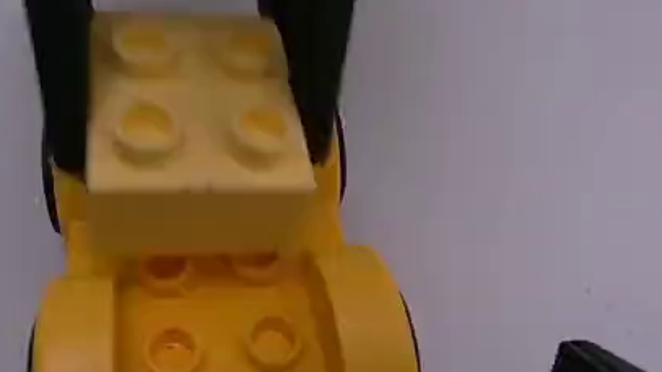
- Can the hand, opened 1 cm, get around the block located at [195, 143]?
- no
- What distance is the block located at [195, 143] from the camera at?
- 9.3 cm
